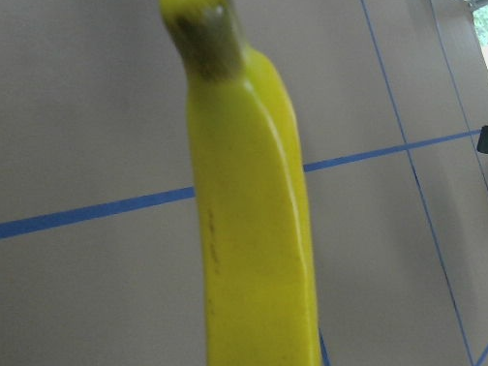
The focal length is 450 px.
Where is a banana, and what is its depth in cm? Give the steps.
Pixel: (242, 126)
Endpoints: (195, 189), (303, 176)
Size in the image = √((303 − 195)² + (189 − 176)²) = 109 px
Physical size ≈ 3.0 cm
Distance from the camera = focal length × physical size ÷ size in the image = 450 × 3.0 ÷ 109 = 12.4 cm
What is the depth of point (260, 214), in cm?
11.9
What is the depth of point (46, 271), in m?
0.314
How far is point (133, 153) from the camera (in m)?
0.389
